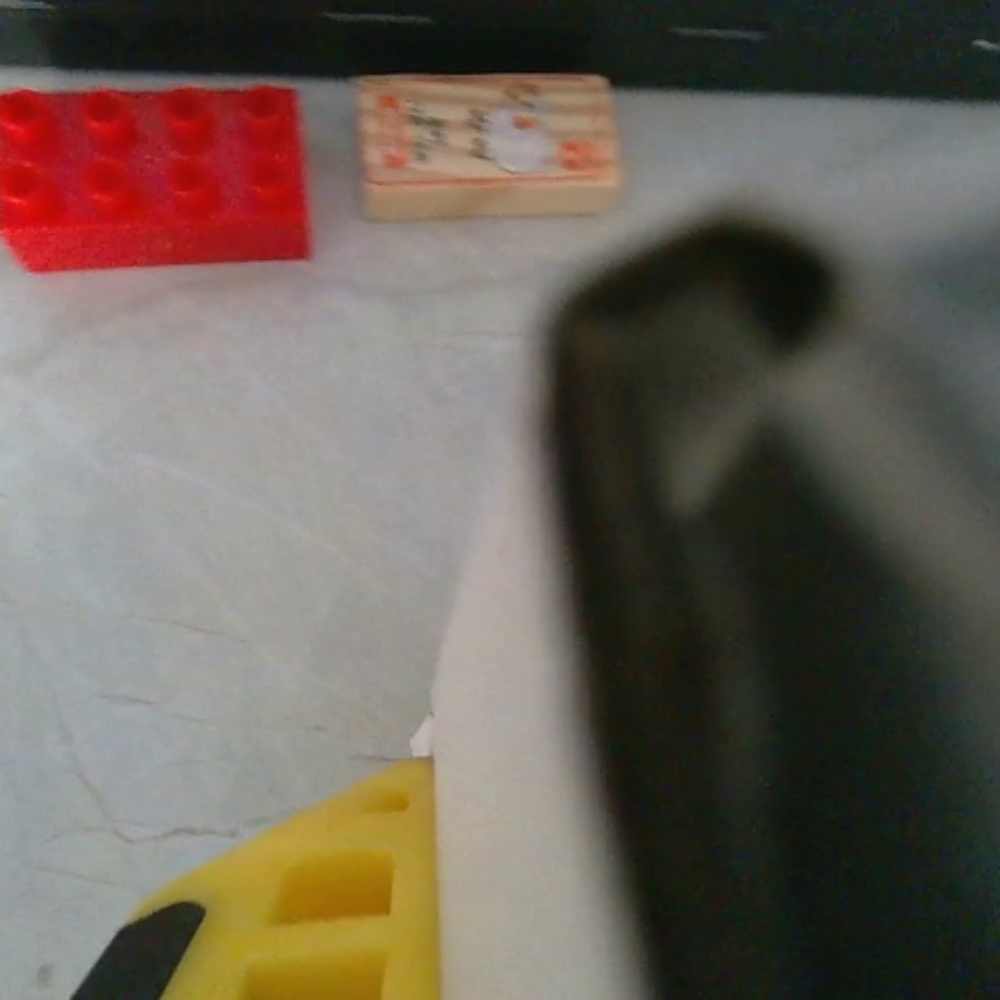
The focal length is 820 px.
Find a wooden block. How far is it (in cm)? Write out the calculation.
Location: (507, 144)
Edges: (362, 148), (616, 140)
Span in pixels = √((616 − 362)² + (148 − 140)²) = 254 px
Physical span ≈ 5.9 cm
Distance from the camera = focal length × physical span ÷ span in pixels = 820 × 5.9 ÷ 254 = 19.0 cm
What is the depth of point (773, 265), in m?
0.208
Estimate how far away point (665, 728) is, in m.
0.168
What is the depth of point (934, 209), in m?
0.218
